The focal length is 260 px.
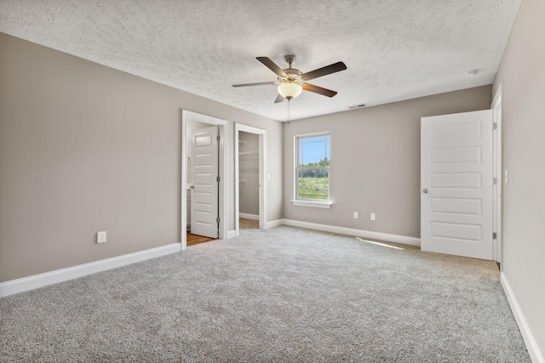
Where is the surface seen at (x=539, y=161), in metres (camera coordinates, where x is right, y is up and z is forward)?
(1.64, 0.12, 1.62)

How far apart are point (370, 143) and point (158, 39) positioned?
380cm

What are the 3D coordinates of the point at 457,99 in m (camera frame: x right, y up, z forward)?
(2.83, 1.26, 4.03)

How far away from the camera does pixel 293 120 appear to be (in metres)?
6.00

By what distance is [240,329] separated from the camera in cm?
194

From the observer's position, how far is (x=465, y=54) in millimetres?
2898

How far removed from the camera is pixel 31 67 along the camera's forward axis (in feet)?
8.74

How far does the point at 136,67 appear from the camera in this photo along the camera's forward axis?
3252 millimetres

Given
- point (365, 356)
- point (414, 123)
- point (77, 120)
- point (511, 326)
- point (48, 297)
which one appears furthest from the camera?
point (414, 123)

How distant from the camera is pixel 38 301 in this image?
239 centimetres

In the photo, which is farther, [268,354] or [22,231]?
[22,231]

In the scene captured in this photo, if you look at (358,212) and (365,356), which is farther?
(358,212)

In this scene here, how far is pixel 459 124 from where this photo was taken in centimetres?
377

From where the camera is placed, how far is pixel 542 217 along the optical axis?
157 cm

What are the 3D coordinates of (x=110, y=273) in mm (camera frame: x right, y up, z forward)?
(-1897, -1076, 3088)

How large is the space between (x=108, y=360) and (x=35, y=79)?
9.13 feet

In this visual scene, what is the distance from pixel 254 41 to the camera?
2.62 metres

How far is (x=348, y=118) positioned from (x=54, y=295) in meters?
5.02

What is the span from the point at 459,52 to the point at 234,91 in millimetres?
2874

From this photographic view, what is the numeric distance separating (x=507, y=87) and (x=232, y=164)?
394cm

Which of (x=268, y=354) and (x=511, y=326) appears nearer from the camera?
(x=268, y=354)

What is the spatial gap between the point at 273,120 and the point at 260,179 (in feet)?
4.57

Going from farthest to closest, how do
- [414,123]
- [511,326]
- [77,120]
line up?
1. [414,123]
2. [77,120]
3. [511,326]
